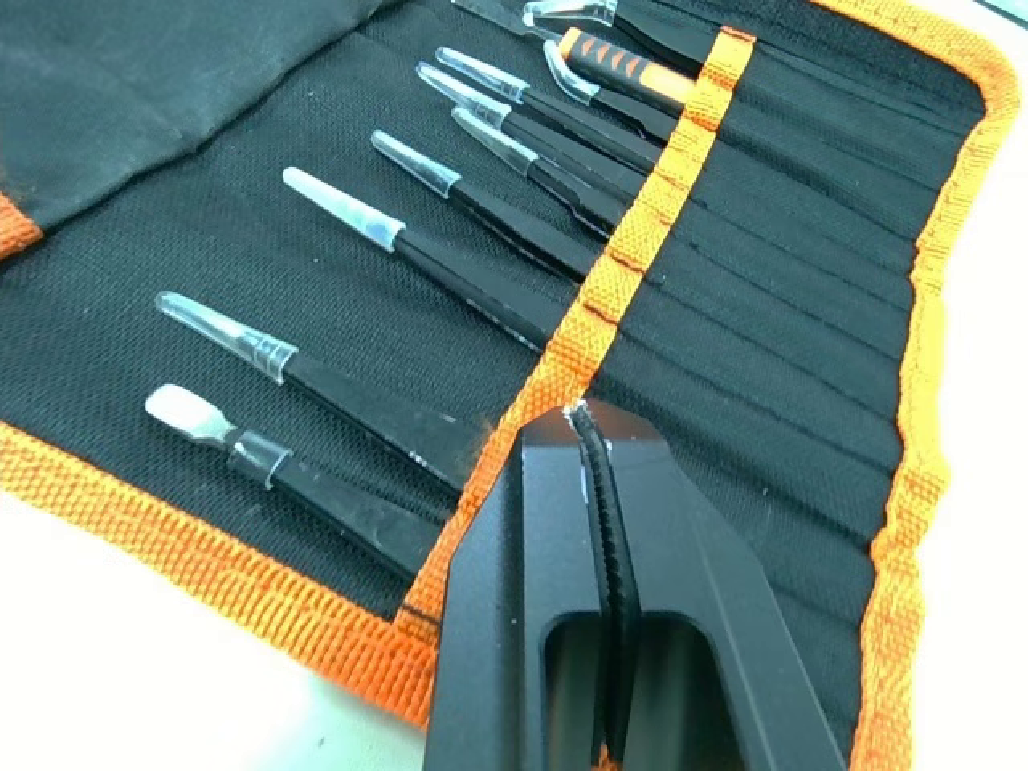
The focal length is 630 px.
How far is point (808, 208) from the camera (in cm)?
15.5
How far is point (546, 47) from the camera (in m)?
0.164
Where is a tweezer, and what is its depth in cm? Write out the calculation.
Pixel: (373, 522)
Endpoints: (147, 403), (426, 555)
Size in pixels = √((426 − 147)² + (555 − 403)²) = 318 px
Real size ≈ 5.1 cm
Distance = focal length × real size / size in pixels = 630 × 5.1 / 318 = 10.1 cm
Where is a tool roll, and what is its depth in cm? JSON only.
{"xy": [755, 312], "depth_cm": 13.3}
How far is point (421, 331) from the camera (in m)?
0.117
